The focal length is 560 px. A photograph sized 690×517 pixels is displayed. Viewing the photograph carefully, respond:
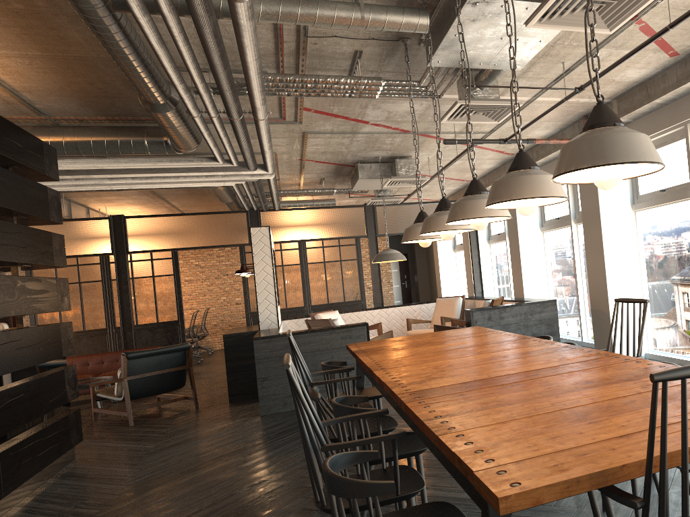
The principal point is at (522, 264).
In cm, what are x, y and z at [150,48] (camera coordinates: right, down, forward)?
(-266, -154, 400)

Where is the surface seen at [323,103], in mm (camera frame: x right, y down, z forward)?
(-1987, -1598, 5564)

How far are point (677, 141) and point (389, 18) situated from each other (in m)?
3.80

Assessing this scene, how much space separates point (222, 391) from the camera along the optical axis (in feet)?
25.0

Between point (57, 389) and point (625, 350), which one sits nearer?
point (57, 389)

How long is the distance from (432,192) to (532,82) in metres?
6.98

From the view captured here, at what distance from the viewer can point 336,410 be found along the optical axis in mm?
2626

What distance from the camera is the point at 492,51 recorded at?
13.3ft

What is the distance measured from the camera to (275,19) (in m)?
3.21

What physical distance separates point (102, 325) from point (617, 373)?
34.8 feet

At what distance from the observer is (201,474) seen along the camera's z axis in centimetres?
413

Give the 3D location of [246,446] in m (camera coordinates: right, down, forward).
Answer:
(-2.33, 1.55, 4.75)

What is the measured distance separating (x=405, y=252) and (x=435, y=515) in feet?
54.2

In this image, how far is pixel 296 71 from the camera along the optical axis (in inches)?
184

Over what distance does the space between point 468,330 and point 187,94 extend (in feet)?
8.93

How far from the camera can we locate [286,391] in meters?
5.96

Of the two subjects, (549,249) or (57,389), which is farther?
(549,249)

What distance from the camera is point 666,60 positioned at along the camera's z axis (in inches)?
210

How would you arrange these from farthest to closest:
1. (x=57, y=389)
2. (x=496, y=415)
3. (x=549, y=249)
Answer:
(x=549, y=249)
(x=57, y=389)
(x=496, y=415)

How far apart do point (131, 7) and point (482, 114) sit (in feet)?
9.48

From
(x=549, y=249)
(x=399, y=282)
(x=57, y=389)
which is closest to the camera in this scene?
(x=57, y=389)

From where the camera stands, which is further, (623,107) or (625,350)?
(625,350)

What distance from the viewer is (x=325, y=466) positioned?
1.72 meters
